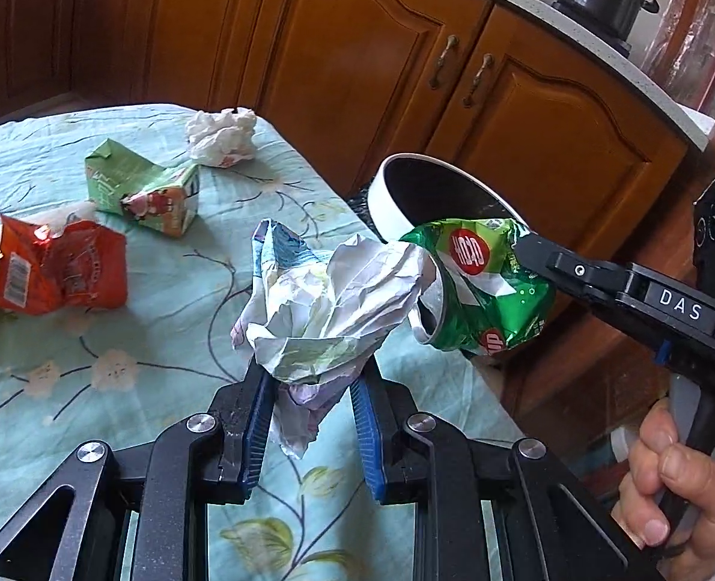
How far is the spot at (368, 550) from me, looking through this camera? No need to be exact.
Approx. 152 millimeters.

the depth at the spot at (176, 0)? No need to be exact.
Approx. 651 millimeters.

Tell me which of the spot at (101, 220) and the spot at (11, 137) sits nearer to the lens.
The spot at (101, 220).

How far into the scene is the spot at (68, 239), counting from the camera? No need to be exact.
Approx. 128 millimeters.

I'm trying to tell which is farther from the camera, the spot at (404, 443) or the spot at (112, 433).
The spot at (112, 433).

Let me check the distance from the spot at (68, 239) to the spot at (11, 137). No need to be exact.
Approx. 375 millimeters.

